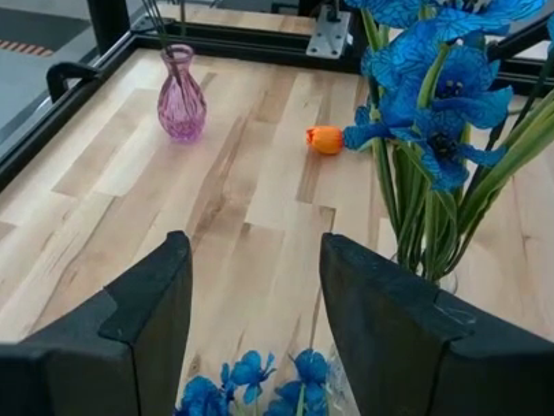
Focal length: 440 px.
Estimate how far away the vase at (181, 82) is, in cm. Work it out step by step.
Physical size ≈ 11.4 cm
Endpoints: (181, 45), (181, 141)
Size in the image = 141 - 45 = 96 px
Distance = focal length * physical size / size in the image = 440 * 11.4 / 96 = 52.2 cm
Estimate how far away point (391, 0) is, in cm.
15.4
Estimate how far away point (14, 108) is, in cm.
219.8
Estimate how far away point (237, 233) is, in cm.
44.2
